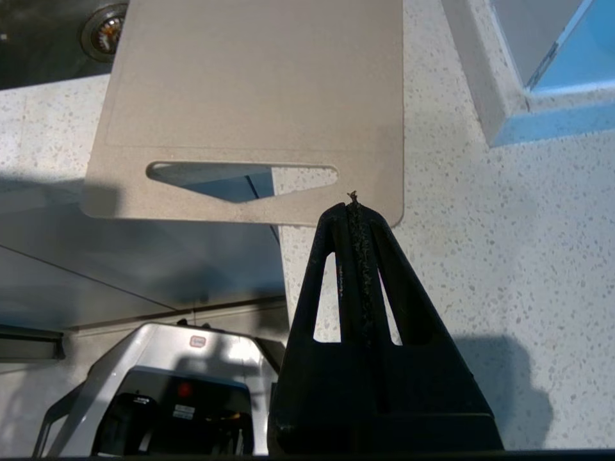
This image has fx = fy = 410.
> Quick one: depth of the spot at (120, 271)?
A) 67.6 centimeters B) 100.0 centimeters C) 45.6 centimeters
A) 67.6 centimeters
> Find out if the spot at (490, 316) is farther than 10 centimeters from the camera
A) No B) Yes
B) Yes
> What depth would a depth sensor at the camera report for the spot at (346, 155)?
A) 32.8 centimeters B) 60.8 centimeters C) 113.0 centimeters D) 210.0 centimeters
A) 32.8 centimeters
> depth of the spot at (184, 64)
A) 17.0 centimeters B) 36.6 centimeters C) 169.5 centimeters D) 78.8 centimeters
B) 36.6 centimeters
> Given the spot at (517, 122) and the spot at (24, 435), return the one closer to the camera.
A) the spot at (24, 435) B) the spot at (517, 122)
B) the spot at (517, 122)
